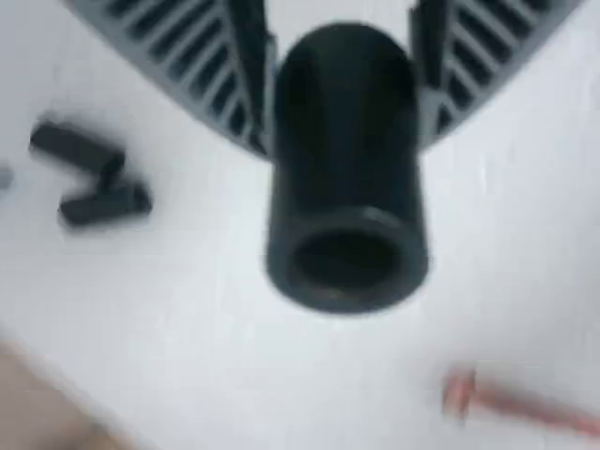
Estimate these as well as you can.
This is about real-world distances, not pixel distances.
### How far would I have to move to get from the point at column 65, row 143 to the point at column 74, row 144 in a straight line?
0.8 cm.

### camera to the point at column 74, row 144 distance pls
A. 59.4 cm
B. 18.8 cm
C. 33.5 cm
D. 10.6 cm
C. 33.5 cm

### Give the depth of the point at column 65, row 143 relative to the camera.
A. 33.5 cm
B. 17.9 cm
A. 33.5 cm

